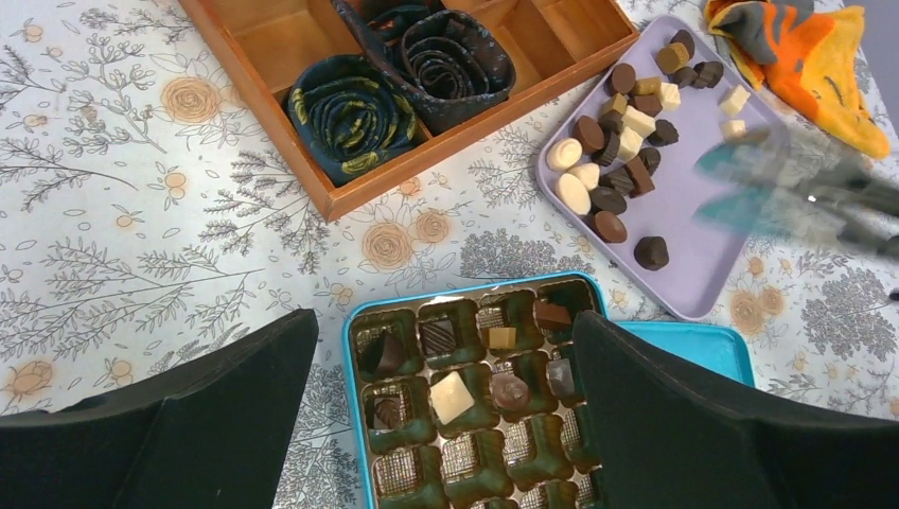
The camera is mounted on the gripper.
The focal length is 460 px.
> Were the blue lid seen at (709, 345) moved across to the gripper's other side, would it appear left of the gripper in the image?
yes
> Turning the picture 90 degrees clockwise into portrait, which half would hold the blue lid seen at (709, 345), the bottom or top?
bottom
